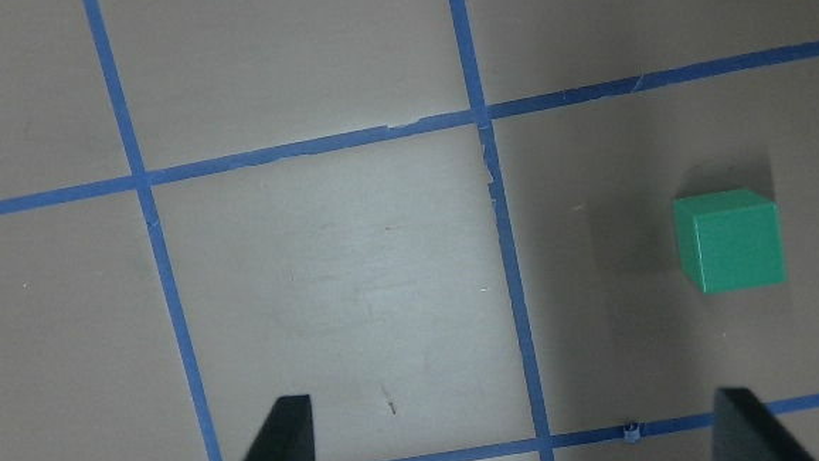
The true width of the green block is 0.06 metres.
The distance between the lens and the green block is 0.39 metres.
